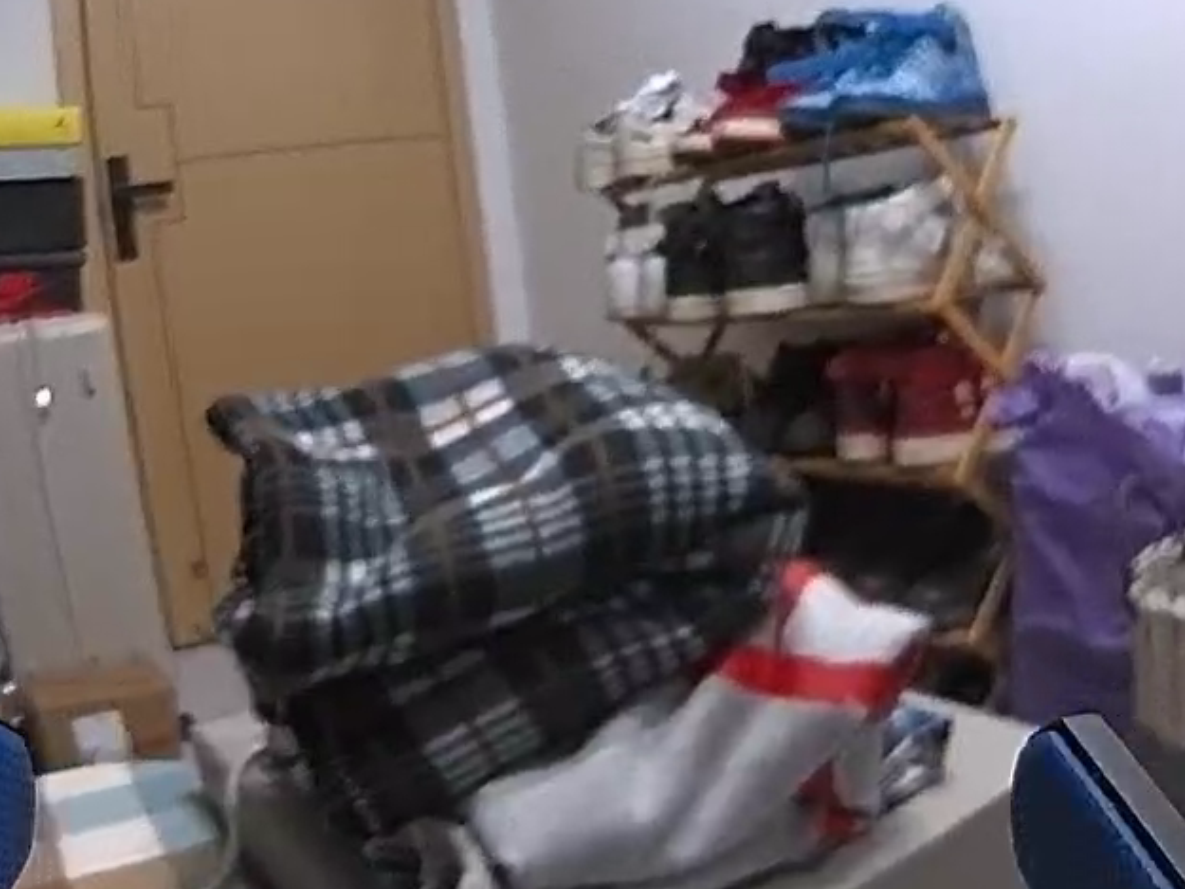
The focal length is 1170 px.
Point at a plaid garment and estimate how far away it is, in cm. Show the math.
Location: (490, 548)
Edge pixels: (223, 631), (803, 514)
Span in the image = √((803 - 223)² + (631 - 514)²) = 592 px
Physical span ≈ 25.4 cm
Depth = focal length × physical span / span in the image = 1170 × 25.4 / 592 = 50.2 cm
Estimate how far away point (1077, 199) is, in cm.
135.7
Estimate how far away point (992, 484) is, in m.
1.351
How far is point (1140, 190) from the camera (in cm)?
127.3
